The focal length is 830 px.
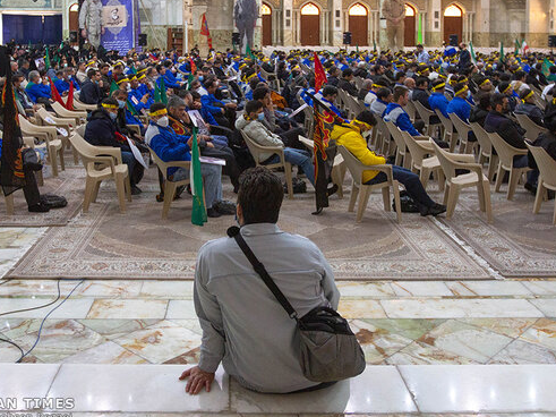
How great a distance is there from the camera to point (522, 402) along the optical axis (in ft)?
11.8

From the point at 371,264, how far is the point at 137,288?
1776mm

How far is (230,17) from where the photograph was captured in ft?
133

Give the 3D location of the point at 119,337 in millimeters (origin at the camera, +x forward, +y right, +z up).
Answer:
(4695, -891, -722)

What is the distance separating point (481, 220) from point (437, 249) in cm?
121

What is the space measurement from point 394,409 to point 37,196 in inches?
214

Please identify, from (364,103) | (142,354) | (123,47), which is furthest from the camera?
(123,47)

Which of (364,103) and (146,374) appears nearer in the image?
(146,374)

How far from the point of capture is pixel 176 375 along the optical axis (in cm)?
385

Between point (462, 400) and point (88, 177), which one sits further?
point (88, 177)

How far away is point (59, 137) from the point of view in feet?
36.8

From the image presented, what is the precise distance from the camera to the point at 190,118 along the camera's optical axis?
7910 millimetres

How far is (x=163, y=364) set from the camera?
4215mm

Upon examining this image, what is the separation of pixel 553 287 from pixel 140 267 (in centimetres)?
293

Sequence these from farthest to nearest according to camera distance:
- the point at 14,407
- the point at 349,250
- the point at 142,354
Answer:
the point at 349,250 > the point at 142,354 > the point at 14,407

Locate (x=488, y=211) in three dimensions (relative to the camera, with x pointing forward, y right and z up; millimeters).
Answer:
(7590, 1928, -26)

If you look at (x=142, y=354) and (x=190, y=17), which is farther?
(x=190, y=17)

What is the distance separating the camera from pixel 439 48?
137 feet

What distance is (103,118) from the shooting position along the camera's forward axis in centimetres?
875

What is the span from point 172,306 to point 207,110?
5931 millimetres

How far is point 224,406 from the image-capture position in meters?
3.52

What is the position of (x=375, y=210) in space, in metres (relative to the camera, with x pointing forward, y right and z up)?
(8.22, 0.96, -0.02)

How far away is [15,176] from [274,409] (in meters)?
4.98
